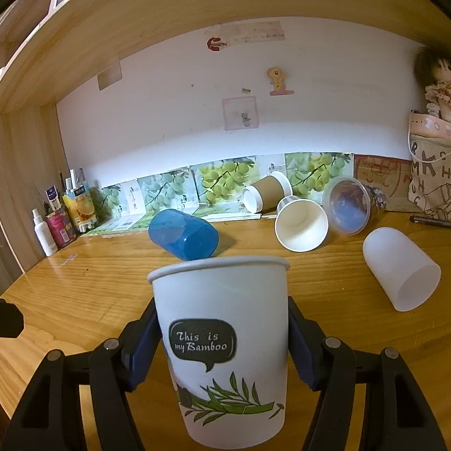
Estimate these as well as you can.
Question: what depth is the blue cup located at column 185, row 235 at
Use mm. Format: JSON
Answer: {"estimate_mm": 274}

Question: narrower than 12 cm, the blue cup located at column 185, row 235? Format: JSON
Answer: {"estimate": true}

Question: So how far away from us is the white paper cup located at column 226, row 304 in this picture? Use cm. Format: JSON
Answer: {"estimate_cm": 7}

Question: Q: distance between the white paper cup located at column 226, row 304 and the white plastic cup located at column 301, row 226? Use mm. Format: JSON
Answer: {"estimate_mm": 232}

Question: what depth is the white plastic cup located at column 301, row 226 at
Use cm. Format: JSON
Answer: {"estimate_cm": 27}

